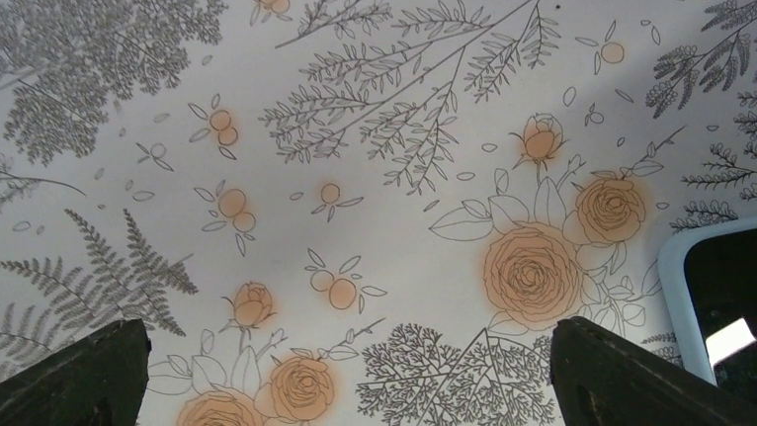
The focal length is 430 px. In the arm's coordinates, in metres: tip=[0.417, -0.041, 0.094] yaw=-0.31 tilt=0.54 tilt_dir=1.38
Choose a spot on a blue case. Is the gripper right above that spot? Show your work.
Blue case: at (679, 243)
Where the gripper would land: (363, 291)
Offset right in the picture: about 0.122 m
Offset up in the picture: about 0.018 m
Picture right, in the arm's axes = (cos(yaw), sin(yaw)) = (cos(-0.31), sin(-0.31)) = (0.952, -0.305)
Picture up, in the arm's axes = (-sin(yaw), cos(yaw)) = (0.305, 0.952)
Move = offset right * picture right + offset up * picture up = 0.122 * (0.952, -0.305) + 0.018 * (0.305, 0.952) = (0.122, -0.020) m
Goal = tip + move = (0.417, -0.041) + (0.122, -0.020) = (0.539, -0.061) m
Length of the move = sqrt(0.122^2 + (-0.020)^2) = 0.124 m
Lined up (within 0.02 m)? 0.124 >= 0.02, so no
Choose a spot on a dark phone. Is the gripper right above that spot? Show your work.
Dark phone: at (720, 260)
Where the gripper would land: (363, 291)
Offset right in the picture: about 0.134 m
Offset up in the picture: about 0.012 m
Picture right, in the arm's axes = (cos(yaw), sin(yaw)) = (cos(-0.31), sin(-0.31)) = (0.952, -0.305)
Picture up, in the arm's axes = (-sin(yaw), cos(yaw)) = (0.305, 0.952)
Move = offset right * picture right + offset up * picture up = 0.134 * (0.952, -0.305) + 0.012 * (0.305, 0.952) = (0.131, -0.029) m
Goal = tip + move = (0.417, -0.041) + (0.131, -0.029) = (0.548, -0.070) m
Length of the move = sqrt(0.131^2 + (-0.029)^2) = 0.134 m
Lined up (within 0.02 m)? 0.134 >= 0.02, so no
